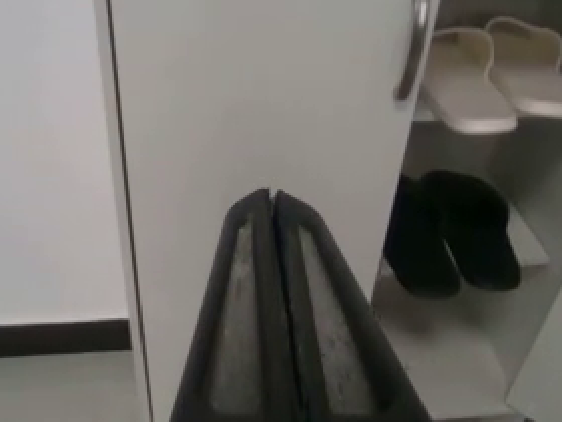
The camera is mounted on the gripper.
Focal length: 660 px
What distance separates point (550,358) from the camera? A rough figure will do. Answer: 91 cm
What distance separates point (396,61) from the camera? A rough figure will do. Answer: 58 cm
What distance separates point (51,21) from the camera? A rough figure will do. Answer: 81 cm
